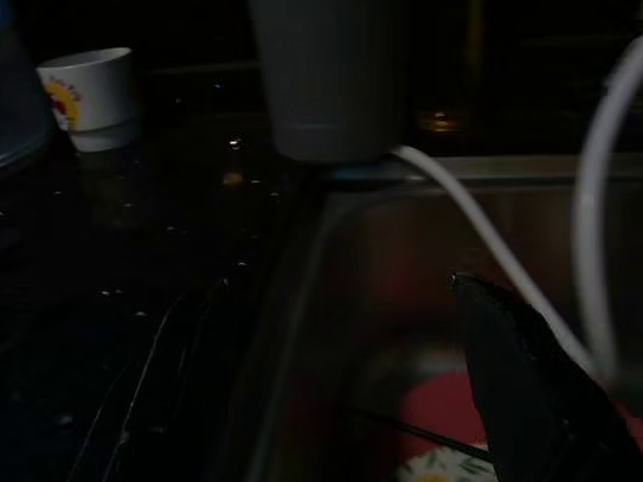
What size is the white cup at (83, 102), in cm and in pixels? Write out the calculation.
True span ~ 7.5 cm
Edges: (53, 108), (136, 94)
Span in the image = sqrt((136 - 53)**2 + (108 - 94)**2) = 84 px
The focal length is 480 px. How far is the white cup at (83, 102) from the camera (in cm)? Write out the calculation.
Distance from the camera = focal length * true span / span in the image = 480 * 7.5 / 84 = 42.9 cm
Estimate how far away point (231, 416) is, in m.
0.191
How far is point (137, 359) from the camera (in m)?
0.212
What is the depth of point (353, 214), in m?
0.373
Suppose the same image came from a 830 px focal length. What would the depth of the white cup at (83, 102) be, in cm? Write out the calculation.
Distance from the camera = focal length * true span / span in the image = 830 * 7.5 / 84 = 74.1 cm
